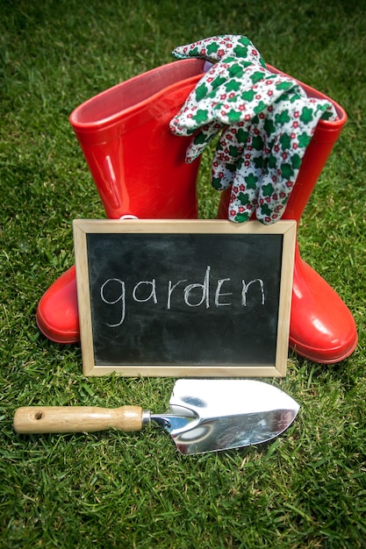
| the garden trowel longest dimension (cm) | 29.7 |
| object width the chalkboard (cm) | 22.8 |
| grip width for the red rubber boot at column 310, row 290 (cm) | 10.9 |
| the garden trowel grasp width (cm) | 7.7 |
| depth to the gardening glove at column 247, row 125 (cm) | 87.5 |
